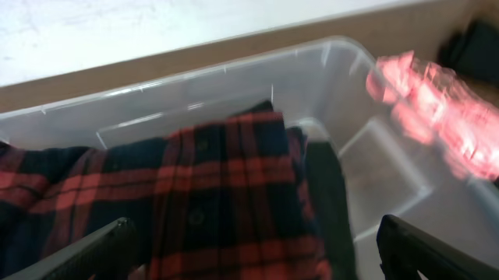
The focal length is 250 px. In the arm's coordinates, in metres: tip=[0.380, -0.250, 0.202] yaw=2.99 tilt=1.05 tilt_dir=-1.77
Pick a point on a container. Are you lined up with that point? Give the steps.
Container: pixel (309, 76)
Where the gripper would land if lowered straight down: (239, 263)
Offset right in the image: about 0.079 m
Offset up in the image: about 0.208 m
Image right, in the arm's axes = (cos(yaw), sin(yaw)) = (cos(2.99), sin(2.99)) = (-0.989, 0.151)
Image up, in the arm's axes = (-sin(yaw), cos(yaw)) = (-0.151, -0.989)
Move = offset right * image right + offset up * image up = 0.079 * (-0.989, 0.151) + 0.208 * (-0.151, -0.989) = (-0.110, -0.194) m
Target = tip + move = (0.380, -0.250) + (-0.110, -0.194) = (0.270, -0.444) m
Length of the move = sqrt((-0.110)^2 + (-0.194)^2) = 0.223 m
Lined up (within 0.02 m)? 0.223 >= 0.02, so no
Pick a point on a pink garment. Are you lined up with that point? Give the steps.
Pink garment: pixel (439, 110)
Where the gripper would land if lowered straight down: (239, 263)
Offset right in the image: about 0.288 m
Offset up in the image: about 0.216 m
Image right, in the arm's axes = (cos(yaw), sin(yaw)) = (cos(2.99), sin(2.99)) = (-0.989, 0.151)
Image up, in the arm's axes = (-sin(yaw), cos(yaw)) = (-0.151, -0.989)
Move = offset right * image right + offset up * image up = 0.288 * (-0.989, 0.151) + 0.216 * (-0.151, -0.989) = (-0.317, -0.170) m
Target = tip + move = (0.380, -0.250) + (-0.317, -0.170) = (0.063, -0.420) m
Length of the move = sqrt((-0.317)^2 + (-0.170)^2) = 0.360 m
Lined up (within 0.02 m)? 0.360 >= 0.02, so no
